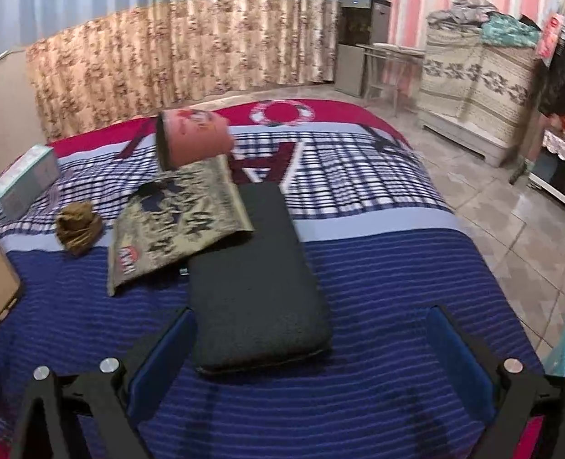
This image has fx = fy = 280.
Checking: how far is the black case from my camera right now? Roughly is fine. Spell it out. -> six inches
